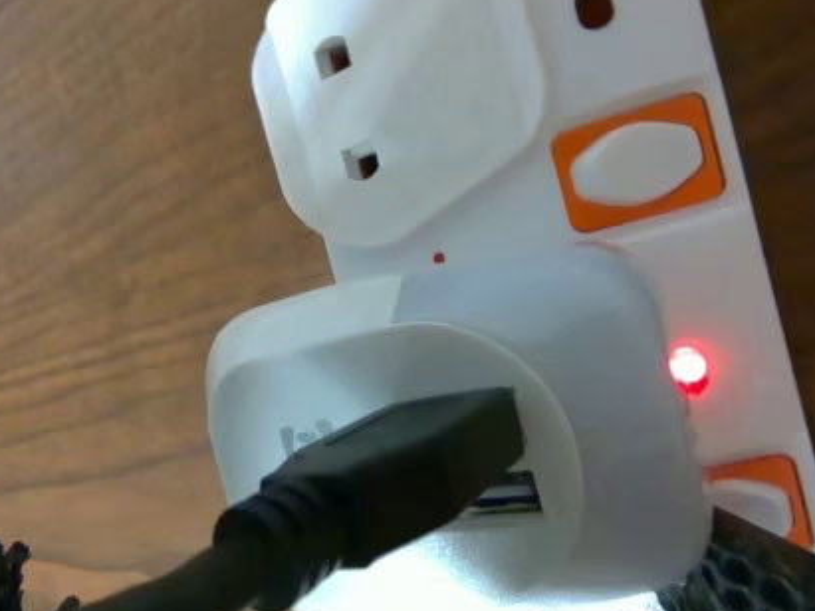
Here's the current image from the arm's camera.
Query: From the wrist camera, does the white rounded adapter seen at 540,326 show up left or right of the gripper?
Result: Right.
